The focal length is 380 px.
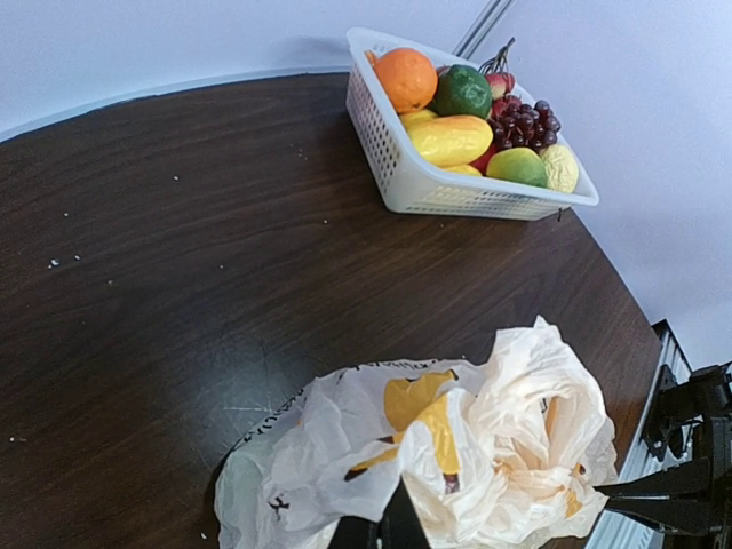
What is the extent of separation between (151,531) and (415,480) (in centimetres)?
21.9

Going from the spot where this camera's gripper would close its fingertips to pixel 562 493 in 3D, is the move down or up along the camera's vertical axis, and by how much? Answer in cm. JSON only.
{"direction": "down", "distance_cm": 3.8}

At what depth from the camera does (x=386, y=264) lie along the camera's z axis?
1.257 ft

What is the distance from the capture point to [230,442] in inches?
9.64

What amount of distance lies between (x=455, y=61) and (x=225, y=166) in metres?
0.354

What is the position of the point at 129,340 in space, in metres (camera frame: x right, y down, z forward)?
(-0.182, 0.040, 0.243)

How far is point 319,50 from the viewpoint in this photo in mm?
499

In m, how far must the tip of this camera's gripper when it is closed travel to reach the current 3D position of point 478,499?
0.035

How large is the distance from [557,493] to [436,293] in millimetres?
270

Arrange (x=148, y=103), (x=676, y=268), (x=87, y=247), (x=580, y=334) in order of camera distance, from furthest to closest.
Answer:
1. (x=676, y=268)
2. (x=580, y=334)
3. (x=148, y=103)
4. (x=87, y=247)

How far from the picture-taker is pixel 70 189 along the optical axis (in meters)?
0.266

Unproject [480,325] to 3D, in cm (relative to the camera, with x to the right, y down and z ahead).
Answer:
(11.3, 4.2, 40.2)

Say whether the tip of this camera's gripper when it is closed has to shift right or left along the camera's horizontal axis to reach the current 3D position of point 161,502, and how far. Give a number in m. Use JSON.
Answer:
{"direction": "left", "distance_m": 0.144}

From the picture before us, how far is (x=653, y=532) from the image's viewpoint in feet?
1.221

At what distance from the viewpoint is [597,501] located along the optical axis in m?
0.161

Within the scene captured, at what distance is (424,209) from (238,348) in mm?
249

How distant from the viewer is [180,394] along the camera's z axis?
0.244m

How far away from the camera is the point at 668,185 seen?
544 mm

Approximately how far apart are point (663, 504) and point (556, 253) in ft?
1.455

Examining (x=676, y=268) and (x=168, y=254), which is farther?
(x=676, y=268)

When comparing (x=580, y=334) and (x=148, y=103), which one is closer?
(x=148, y=103)

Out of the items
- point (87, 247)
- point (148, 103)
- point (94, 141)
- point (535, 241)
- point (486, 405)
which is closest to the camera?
point (486, 405)

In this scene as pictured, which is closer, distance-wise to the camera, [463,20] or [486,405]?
[486,405]

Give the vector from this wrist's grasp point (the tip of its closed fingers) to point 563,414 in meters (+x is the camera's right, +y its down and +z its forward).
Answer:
(0.081, 0.003, 0.055)

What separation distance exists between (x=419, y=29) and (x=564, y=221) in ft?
1.409

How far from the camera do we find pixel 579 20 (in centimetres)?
52.8

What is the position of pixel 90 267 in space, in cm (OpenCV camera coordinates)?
(-22.8, -1.6, 25.0)
